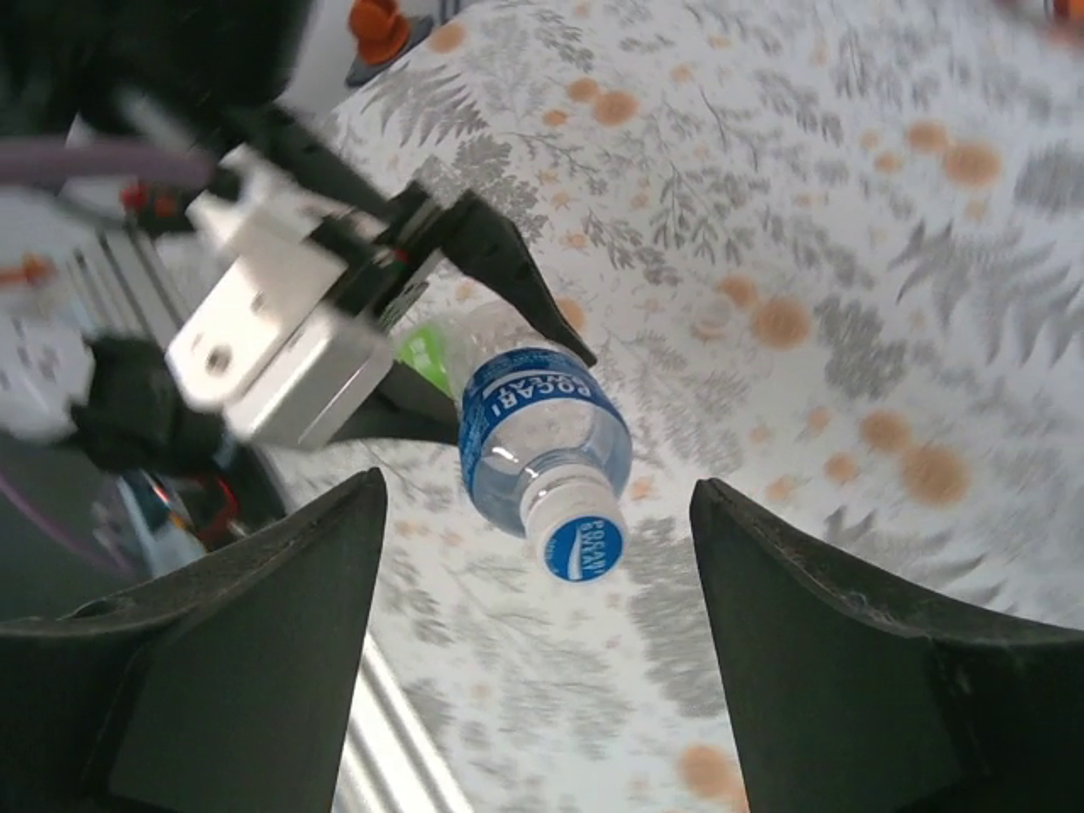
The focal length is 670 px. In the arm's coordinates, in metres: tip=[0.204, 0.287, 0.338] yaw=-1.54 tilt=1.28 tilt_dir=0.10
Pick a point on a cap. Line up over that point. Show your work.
Cap: at (583, 546)
Going straight down, the gripper lands at: (580, 537)
Gap right in the image ~ 0.000 m
Gap up in the image ~ -0.002 m
Image right, in the arm's axes = (cos(yaw), sin(yaw)) = (cos(-1.54), sin(-1.54)) = (0.031, -1.000)
Image up, in the arm's axes = (-sin(yaw), cos(yaw)) = (1.000, 0.031)
Move = gap right * image right + gap up * image up = 0.000 * (0.031, -1.000) + (-0.002) * (1.000, 0.031) = (-0.002, 0.000) m
Target = tip + move = (0.204, 0.287) + (-0.002, 0.000) = (0.202, 0.287) m
Length of the move = sqrt((-0.002)**2 + 0.000**2) = 0.002 m
Lined up already (within 0.02 m)? 0.002 < 0.02, so yes
